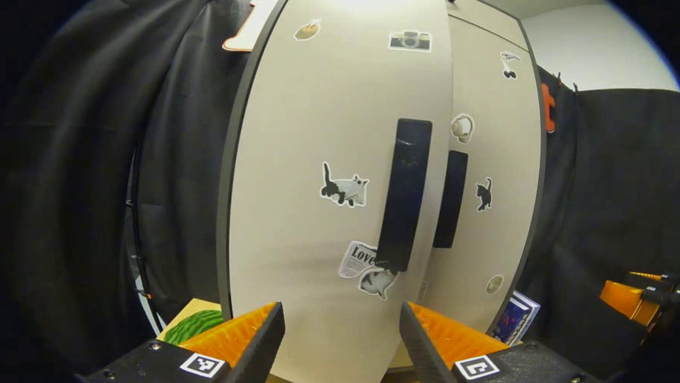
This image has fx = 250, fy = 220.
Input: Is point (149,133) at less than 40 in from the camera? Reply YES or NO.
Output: YES
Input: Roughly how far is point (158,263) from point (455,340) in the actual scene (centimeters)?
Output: 82.1 cm
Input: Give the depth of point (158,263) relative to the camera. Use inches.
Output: 22.7 in
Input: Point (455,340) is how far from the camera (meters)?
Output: 0.081 m
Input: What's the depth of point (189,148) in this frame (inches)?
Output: 22.0 in
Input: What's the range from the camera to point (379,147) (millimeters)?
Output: 151 mm
